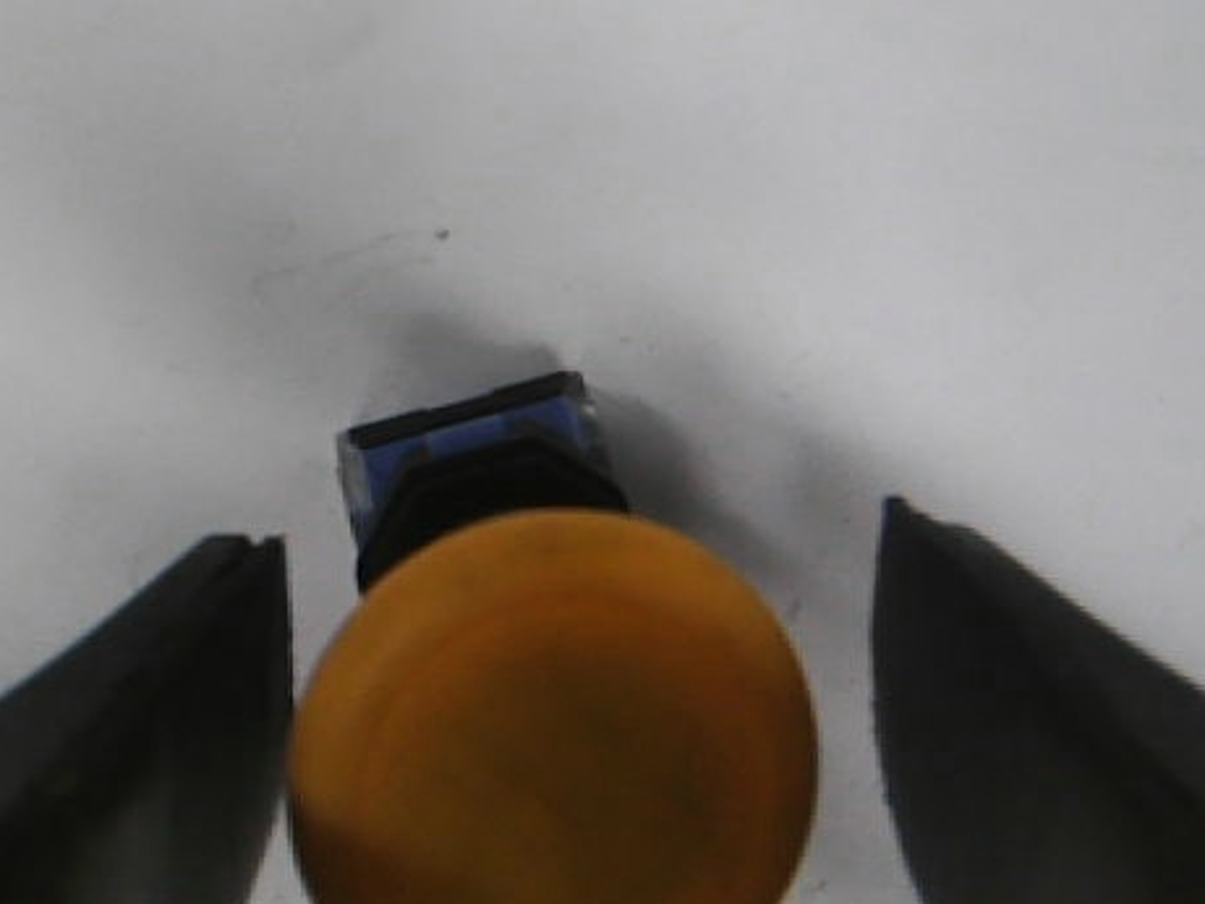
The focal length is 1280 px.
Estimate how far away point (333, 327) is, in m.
0.160
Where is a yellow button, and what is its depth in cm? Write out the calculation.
Pixel: (558, 727)
Edges: (291, 756), (814, 756)
Size in pixels = 814 - 291 = 523 px
Physical size ~ 3.8 cm
Distance = focal length * physical size / size in pixels = 1280 * 3.8 / 523 = 9.3 cm
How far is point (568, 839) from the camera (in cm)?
9.0
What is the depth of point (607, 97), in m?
0.163
